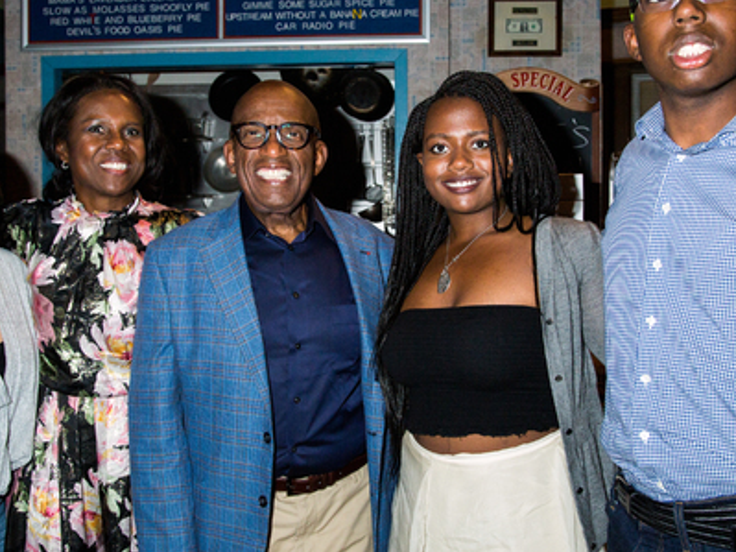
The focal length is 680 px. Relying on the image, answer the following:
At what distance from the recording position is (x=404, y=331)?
1.63m

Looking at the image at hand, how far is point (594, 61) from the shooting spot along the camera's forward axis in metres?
3.46

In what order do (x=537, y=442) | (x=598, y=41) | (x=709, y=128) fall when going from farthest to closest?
(x=598, y=41) → (x=537, y=442) → (x=709, y=128)

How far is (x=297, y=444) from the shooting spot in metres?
1.72

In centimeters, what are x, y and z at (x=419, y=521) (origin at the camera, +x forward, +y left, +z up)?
(156, -11, -55)

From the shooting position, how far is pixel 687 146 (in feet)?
4.23

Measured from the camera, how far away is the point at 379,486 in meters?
1.77

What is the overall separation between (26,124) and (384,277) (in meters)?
2.51

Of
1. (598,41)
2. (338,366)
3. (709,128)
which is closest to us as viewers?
(709,128)

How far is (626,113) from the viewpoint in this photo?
242 inches

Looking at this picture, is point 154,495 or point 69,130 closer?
point 154,495

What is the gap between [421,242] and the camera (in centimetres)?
188

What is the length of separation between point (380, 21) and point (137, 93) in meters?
1.67

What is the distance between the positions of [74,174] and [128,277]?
41 centimetres

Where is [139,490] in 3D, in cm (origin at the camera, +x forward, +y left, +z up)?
(166, 56, -52)

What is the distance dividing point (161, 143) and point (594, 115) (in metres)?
2.28

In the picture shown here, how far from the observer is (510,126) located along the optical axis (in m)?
1.68

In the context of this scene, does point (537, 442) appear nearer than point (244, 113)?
Yes

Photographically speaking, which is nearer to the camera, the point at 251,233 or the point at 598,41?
the point at 251,233

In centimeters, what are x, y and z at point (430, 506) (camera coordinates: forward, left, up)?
(155, -14, -51)

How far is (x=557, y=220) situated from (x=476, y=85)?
0.39 meters

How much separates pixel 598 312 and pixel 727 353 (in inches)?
14.4

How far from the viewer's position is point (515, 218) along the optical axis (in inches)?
67.0
